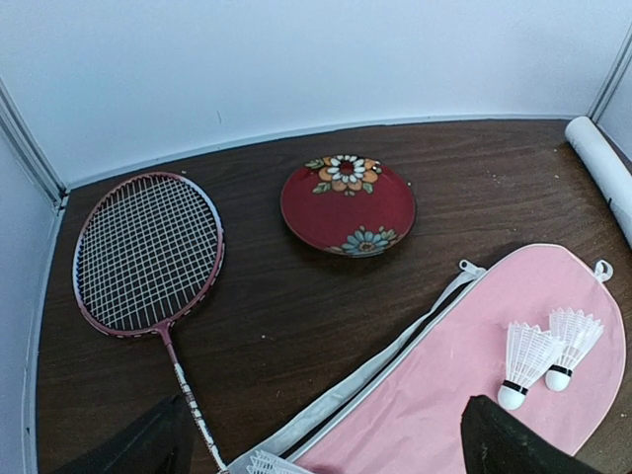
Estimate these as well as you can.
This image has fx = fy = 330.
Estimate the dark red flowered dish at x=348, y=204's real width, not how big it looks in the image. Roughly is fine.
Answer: about 15 centimeters
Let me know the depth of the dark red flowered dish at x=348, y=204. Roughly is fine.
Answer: about 39 centimeters
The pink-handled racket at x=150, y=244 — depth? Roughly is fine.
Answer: about 36 centimeters
